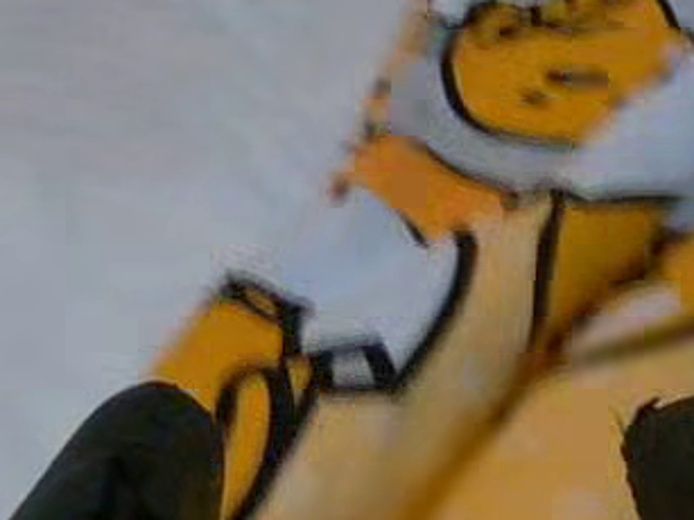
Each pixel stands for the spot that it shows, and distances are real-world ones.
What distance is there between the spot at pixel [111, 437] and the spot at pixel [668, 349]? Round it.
7 inches
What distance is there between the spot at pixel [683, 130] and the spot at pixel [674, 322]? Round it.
4 inches
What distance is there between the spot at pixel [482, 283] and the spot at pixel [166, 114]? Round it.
9 inches
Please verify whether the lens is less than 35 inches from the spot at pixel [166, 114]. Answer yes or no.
yes
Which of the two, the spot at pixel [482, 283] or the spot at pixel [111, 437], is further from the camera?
the spot at pixel [482, 283]
